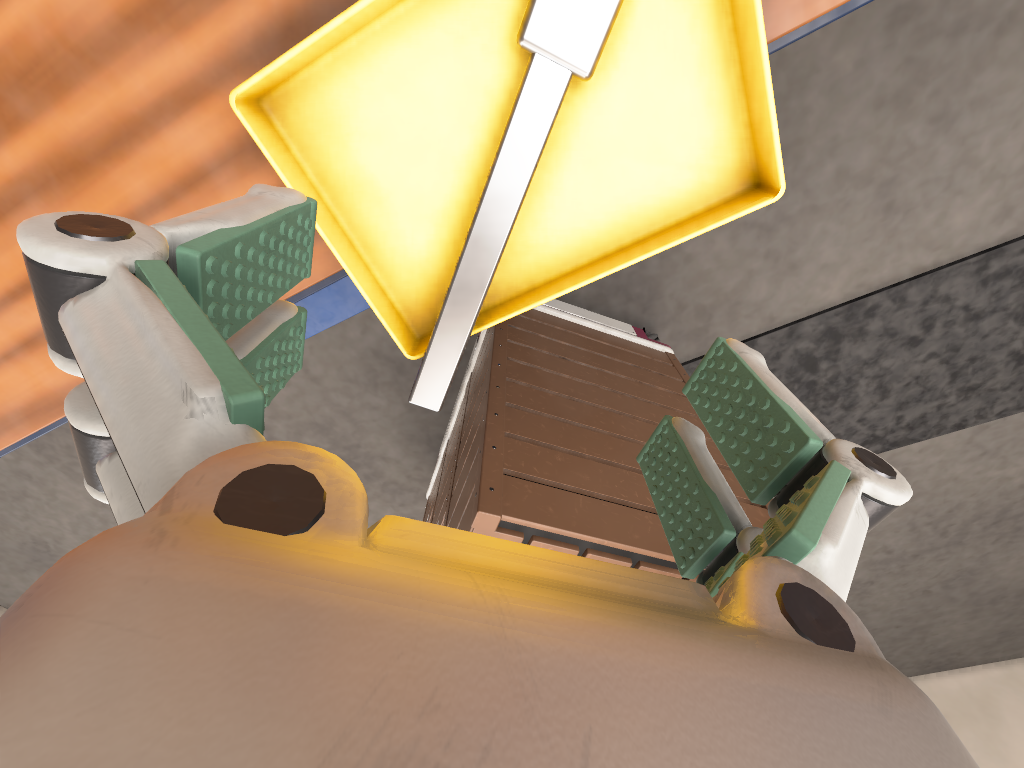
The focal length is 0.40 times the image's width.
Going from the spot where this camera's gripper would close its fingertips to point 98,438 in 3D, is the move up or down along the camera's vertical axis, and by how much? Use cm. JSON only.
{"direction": "down", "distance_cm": 1.9}

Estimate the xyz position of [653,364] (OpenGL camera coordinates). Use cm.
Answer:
(34.3, 4.7, -105.7)

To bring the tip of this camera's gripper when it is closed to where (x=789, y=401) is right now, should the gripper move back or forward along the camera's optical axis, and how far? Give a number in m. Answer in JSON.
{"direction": "back", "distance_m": 0.029}

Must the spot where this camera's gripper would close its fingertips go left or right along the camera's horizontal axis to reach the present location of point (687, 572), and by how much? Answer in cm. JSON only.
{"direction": "right", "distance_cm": 4.7}

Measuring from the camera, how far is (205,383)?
47mm

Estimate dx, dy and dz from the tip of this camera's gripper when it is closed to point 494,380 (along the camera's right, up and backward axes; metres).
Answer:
(-0.028, -0.004, -0.608)

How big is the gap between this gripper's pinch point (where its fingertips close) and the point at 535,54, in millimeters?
223

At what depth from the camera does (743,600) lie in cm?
4.6

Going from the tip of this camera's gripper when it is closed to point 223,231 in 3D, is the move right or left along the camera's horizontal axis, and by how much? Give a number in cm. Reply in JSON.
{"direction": "left", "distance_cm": 4.8}

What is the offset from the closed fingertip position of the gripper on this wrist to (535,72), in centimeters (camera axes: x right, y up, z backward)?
(1.6, 17.5, -13.0)

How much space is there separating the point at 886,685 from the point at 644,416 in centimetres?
80.5

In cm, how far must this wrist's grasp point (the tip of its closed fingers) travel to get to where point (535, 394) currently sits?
62.1

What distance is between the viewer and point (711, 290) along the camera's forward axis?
1235 millimetres

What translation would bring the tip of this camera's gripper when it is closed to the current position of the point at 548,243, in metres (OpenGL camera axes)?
(0.030, 0.097, -0.201)

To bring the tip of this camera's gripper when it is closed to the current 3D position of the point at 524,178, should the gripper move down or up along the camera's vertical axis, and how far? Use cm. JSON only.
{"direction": "up", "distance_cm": 12.4}

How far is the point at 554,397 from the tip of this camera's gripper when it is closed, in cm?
63.8

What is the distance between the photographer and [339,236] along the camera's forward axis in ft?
1.03

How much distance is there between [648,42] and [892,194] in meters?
1.23

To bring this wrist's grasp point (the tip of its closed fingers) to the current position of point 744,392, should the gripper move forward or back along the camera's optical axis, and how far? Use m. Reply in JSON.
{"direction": "back", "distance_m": 0.019}

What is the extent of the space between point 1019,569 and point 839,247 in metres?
1.93
